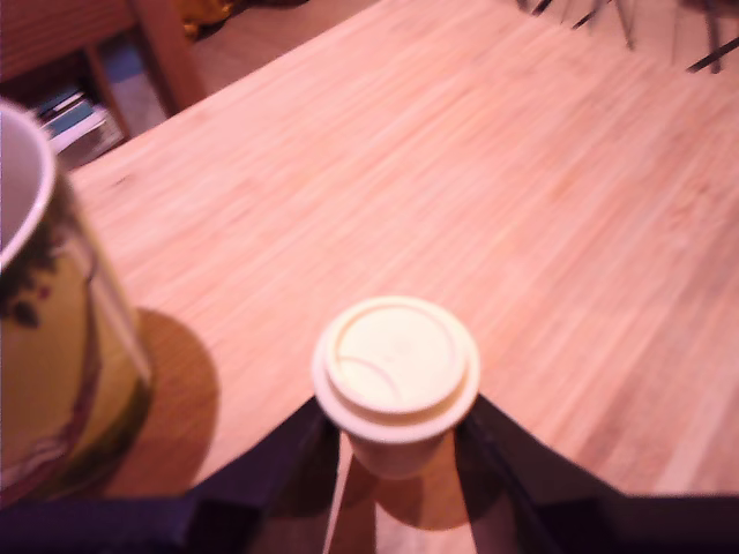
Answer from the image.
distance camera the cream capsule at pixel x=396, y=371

9.2 cm.

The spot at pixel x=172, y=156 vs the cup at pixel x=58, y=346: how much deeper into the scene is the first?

12.0 cm.

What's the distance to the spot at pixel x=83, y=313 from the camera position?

11.5 cm.

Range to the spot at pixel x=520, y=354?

16.8 cm.

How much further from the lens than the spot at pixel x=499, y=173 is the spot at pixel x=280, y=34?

141.8 cm.

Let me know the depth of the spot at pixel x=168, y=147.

23.2 cm.

